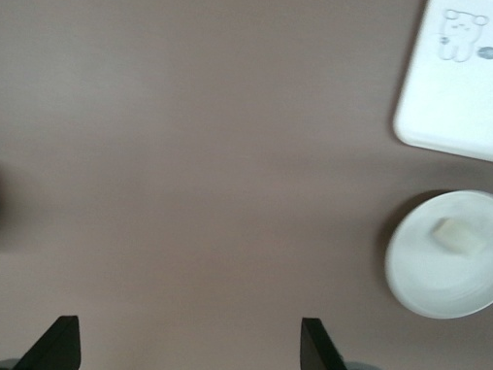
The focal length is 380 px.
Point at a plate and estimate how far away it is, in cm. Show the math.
Location: (443, 285)
Edge pixels: (453, 192), (453, 318)
Apparent size = 318 − 192 = 126 px
True size ≈ 19.7 cm
Depth = focal length × true size ÷ apparent size = 380 × 19.7 ÷ 126 = 59.4 cm
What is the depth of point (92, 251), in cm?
58.0
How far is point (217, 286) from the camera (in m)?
0.591
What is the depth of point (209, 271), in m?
0.585
